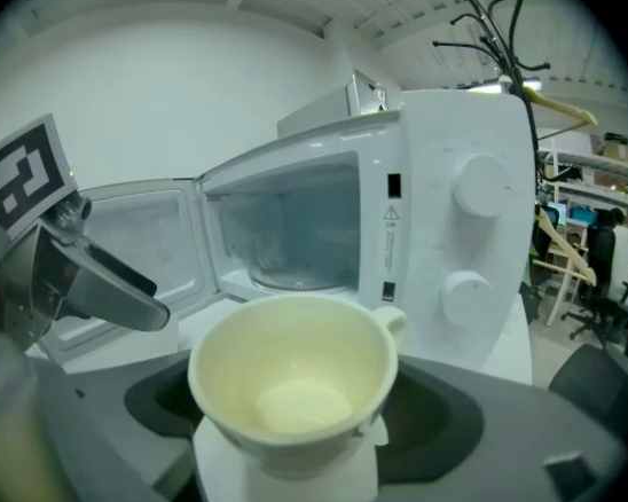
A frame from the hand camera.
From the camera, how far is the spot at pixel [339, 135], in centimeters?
around 15.6 centimeters

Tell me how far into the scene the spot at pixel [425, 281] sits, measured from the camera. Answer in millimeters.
around 123 millimeters

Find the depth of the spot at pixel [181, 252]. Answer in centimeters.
around 26.3 centimeters

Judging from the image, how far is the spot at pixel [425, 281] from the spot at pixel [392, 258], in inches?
around 1.7 inches

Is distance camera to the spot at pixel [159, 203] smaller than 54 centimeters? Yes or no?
yes

